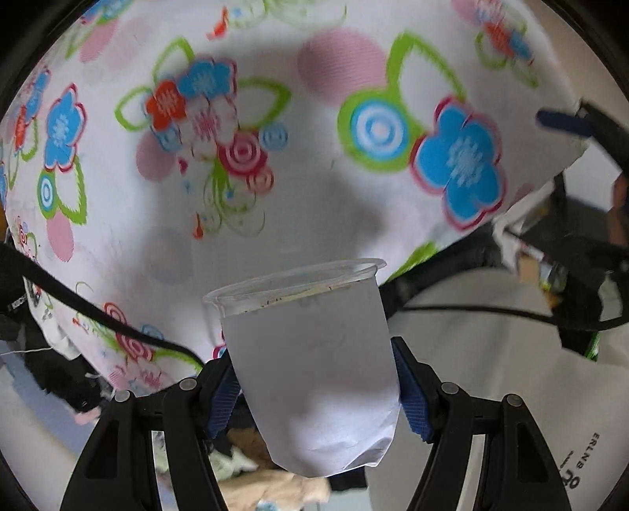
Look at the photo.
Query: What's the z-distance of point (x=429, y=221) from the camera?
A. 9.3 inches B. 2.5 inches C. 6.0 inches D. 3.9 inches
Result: C
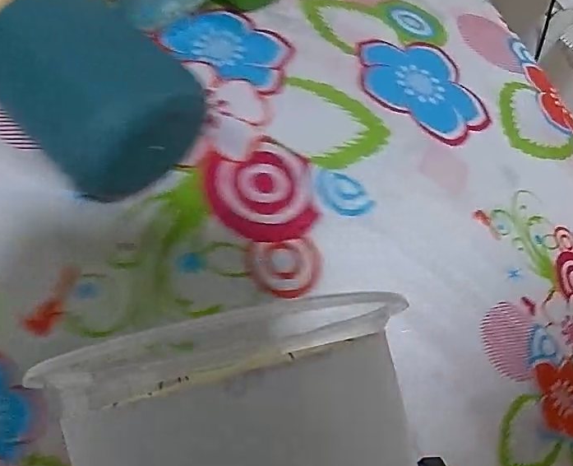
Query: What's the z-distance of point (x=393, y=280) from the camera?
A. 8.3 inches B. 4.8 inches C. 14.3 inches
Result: A
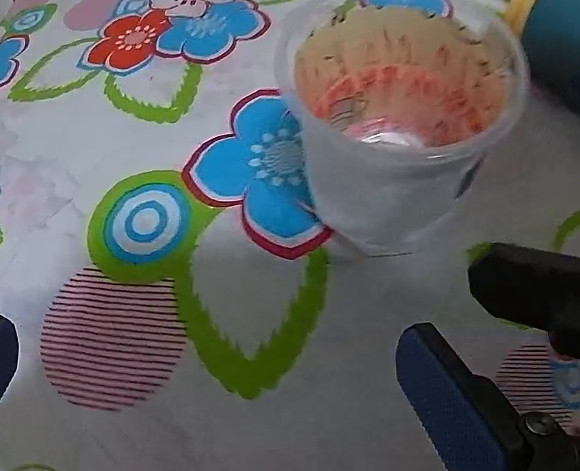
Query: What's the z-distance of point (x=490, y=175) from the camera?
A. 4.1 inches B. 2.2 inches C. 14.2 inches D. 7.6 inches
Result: D
